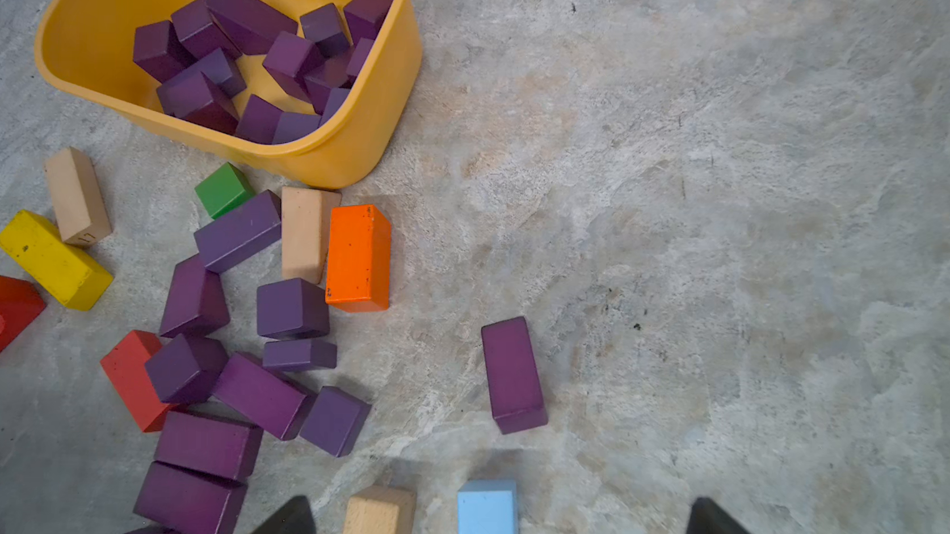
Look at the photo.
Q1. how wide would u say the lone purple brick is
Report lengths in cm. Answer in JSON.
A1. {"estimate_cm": 3.2}

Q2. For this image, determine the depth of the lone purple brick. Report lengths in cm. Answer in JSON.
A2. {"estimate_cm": 24.0}

